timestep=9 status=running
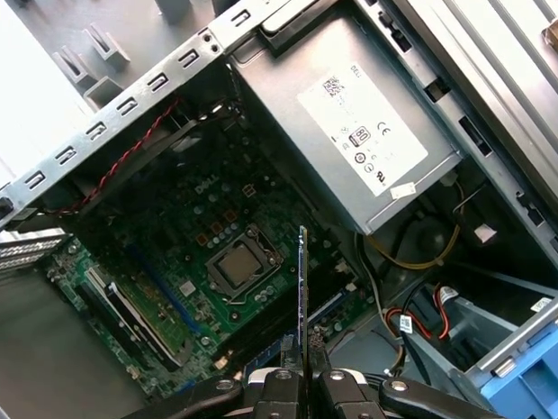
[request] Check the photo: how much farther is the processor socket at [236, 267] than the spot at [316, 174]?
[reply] By about 12.6 centimeters.
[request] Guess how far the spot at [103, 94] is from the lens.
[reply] About 33.8 centimeters from the camera.
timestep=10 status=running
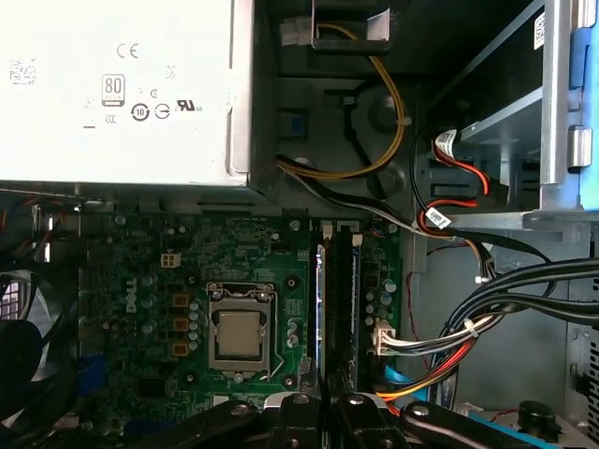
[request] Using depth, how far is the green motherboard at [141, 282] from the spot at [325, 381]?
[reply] Roughly 19.3 centimeters.
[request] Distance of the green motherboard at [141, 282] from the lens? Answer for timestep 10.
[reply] 27.8 centimeters from the camera.
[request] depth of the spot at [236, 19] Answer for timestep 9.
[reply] 20.2 centimeters or so.
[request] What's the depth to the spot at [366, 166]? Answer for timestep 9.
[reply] The camera is 21.8 centimeters from the spot at [366, 166].
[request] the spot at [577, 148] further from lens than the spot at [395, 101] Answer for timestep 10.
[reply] No
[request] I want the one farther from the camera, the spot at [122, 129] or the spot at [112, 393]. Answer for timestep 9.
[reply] Probably the spot at [112, 393].
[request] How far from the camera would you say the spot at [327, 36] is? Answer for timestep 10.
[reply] Around 14.1 centimeters.
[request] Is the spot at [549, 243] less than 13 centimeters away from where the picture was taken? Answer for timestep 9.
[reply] No
